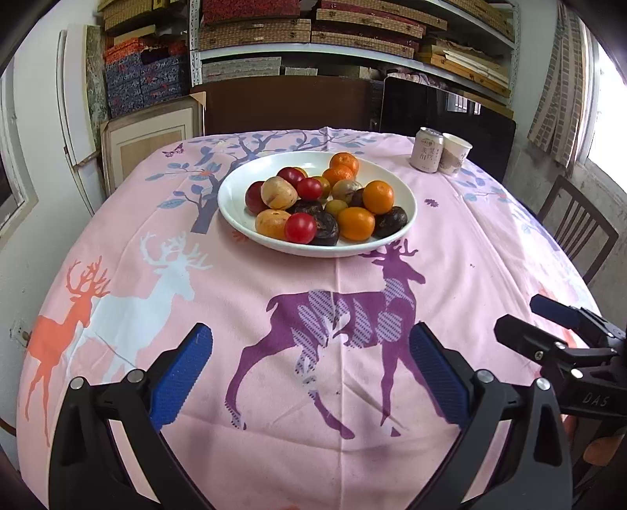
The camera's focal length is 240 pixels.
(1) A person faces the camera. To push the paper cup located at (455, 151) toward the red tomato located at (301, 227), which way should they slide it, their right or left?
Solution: right
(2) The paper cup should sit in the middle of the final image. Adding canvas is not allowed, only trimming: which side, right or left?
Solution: left
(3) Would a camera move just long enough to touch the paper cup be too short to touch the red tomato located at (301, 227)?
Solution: no
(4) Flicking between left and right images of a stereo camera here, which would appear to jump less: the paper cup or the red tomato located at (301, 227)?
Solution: the paper cup
